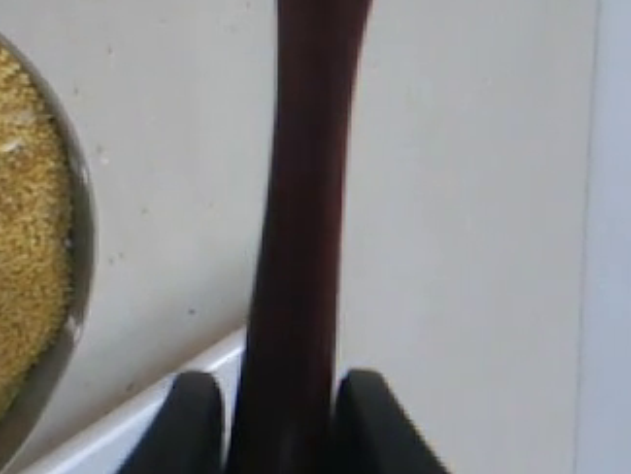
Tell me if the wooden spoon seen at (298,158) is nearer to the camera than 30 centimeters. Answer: Yep.
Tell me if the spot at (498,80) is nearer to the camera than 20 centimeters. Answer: Nope.
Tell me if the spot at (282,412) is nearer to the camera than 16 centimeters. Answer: Yep.
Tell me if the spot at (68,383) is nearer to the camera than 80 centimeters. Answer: Yep.
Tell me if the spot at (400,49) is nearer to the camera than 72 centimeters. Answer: Yep.
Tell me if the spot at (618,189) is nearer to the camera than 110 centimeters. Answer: Yep.
